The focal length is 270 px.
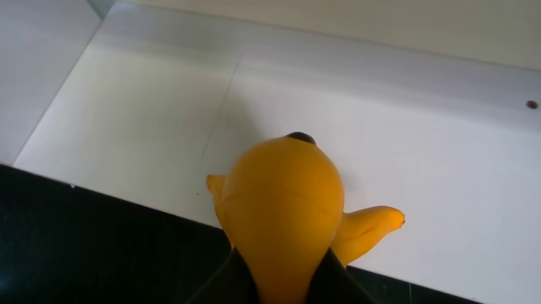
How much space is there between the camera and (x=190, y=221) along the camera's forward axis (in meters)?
0.22

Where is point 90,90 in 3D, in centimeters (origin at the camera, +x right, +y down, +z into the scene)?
(-16.6, -5.9, 26.0)

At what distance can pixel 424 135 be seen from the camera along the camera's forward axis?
219mm

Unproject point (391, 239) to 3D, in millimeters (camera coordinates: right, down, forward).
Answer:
(90, 61, 192)

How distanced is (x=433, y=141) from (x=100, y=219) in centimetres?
29.0

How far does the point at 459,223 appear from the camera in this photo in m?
0.19

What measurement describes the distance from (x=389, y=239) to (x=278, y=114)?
0.13 metres

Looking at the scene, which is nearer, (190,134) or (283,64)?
(190,134)

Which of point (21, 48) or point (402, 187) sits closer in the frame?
point (402, 187)

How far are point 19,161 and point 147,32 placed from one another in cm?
16.9

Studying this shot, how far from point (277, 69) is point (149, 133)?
129 mm

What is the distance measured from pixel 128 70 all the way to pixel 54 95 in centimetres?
7.4

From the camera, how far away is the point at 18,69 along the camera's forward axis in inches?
9.11

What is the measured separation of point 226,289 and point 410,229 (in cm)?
17.4

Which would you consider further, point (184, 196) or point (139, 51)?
point (139, 51)

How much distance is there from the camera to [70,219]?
247 mm

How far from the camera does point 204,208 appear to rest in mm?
210

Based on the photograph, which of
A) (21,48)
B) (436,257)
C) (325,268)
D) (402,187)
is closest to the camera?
(325,268)

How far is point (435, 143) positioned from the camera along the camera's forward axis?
0.22m

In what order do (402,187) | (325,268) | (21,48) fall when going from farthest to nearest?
1. (21,48)
2. (402,187)
3. (325,268)

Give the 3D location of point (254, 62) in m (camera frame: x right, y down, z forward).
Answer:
(-0.010, -0.086, 0.259)

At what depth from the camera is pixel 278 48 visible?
0.26 meters

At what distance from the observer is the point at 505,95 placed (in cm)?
22.7
